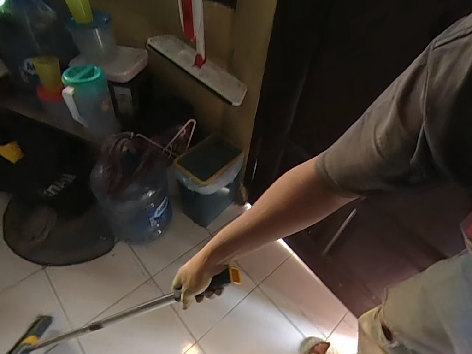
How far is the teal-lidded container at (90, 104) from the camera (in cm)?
95.7
